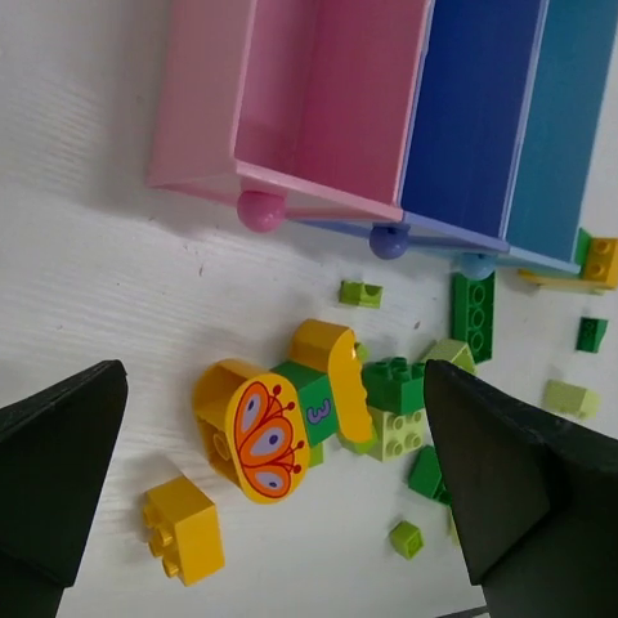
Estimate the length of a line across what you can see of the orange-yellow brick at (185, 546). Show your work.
Physical span: about 4.4 cm
Edge pixels: (174, 479), (192, 583)
Apparent span = sqrt((192 - 174)^2 + (583 - 479)^2) = 106 px
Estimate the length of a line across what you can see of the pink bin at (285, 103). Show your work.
Physical span: about 9.6 cm
Edge pixels: (162, 92), (407, 124)
Apparent span = sqrt((407 - 162)^2 + (124 - 92)^2) = 247 px
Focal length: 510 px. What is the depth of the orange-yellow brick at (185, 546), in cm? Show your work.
Depth = focal length * physical span / apparent span = 510 * 4.4 / 106 = 21.2 cm
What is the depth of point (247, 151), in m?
0.227
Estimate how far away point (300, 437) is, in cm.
23.3
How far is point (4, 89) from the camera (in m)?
0.172
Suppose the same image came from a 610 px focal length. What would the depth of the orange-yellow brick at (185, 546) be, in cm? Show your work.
Depth = focal length * physical span / apparent span = 610 * 4.4 / 106 = 25.3 cm
